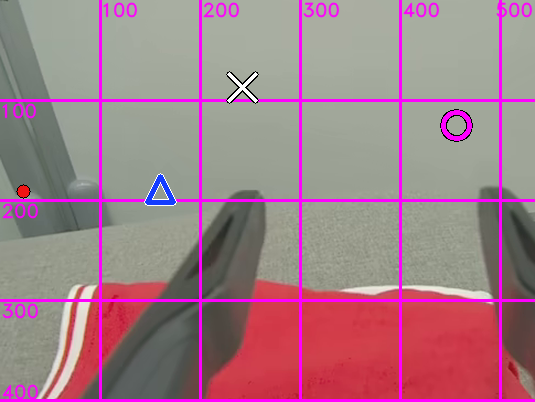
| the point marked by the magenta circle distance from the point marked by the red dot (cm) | 55.0 |
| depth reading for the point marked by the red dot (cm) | 71.2 |
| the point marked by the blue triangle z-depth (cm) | 71.7 |
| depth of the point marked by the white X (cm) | 64.8 |
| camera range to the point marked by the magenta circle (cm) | 69.1 |
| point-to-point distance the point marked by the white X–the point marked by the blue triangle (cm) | 17.2 |
